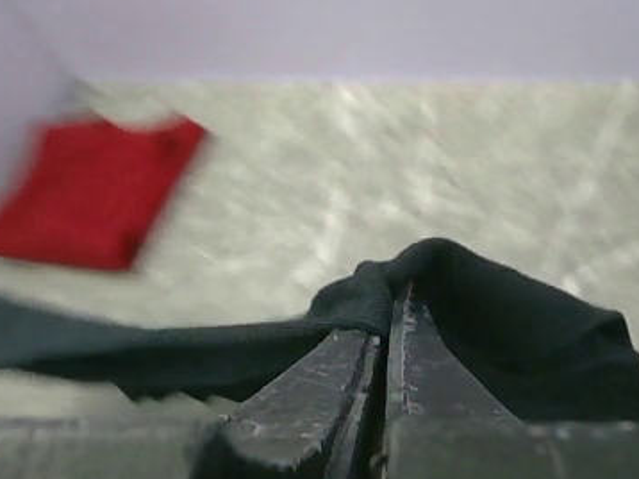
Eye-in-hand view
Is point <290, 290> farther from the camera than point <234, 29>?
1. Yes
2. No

2. No

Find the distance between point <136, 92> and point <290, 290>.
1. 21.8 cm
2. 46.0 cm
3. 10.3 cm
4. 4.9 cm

2. 46.0 cm

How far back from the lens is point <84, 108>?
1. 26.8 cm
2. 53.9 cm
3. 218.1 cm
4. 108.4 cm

4. 108.4 cm

